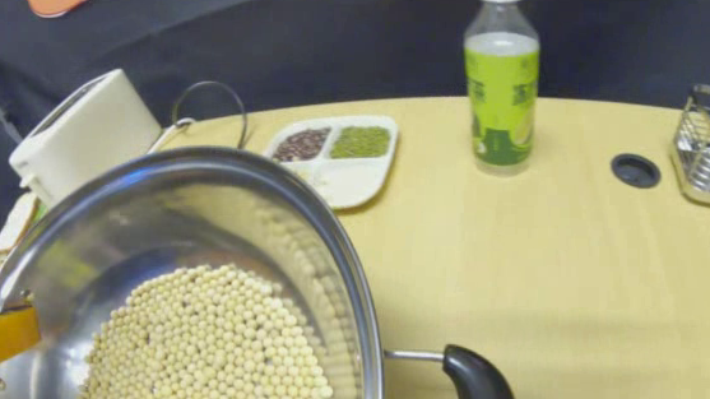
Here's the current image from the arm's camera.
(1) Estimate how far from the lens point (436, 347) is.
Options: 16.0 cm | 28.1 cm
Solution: 28.1 cm
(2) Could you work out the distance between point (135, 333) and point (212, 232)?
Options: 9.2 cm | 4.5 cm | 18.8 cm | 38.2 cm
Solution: 9.2 cm
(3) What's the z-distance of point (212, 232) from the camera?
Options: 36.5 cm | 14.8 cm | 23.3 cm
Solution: 23.3 cm
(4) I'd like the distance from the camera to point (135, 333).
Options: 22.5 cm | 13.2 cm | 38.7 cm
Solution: 22.5 cm
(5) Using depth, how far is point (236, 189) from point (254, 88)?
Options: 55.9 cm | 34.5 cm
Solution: 55.9 cm
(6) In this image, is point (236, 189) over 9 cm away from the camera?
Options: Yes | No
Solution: Yes
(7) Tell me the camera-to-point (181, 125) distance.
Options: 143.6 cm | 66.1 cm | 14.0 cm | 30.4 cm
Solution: 66.1 cm
